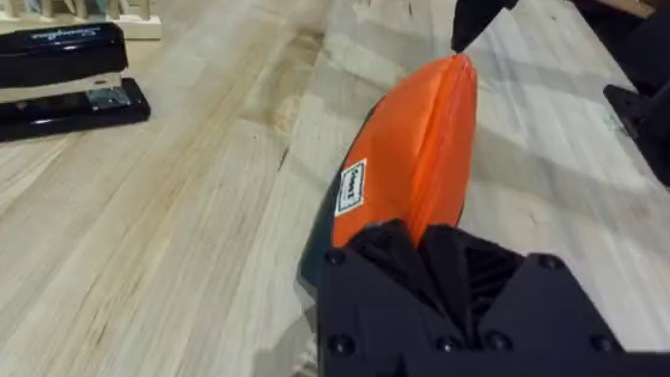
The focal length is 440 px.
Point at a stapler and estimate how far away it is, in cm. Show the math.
Pixel: (25, 84)
Edges: (25, 31), (40, 136)
Size in pixels = √((40 - 25)² + (136 - 31)²) = 106 px
True size ≈ 6.4 cm
Distance = focal length · true size / size in pixels = 440 · 6.4 / 106 = 26.6 cm
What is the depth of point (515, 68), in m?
0.566
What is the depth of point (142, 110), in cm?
31.6
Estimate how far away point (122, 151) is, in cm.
29.7
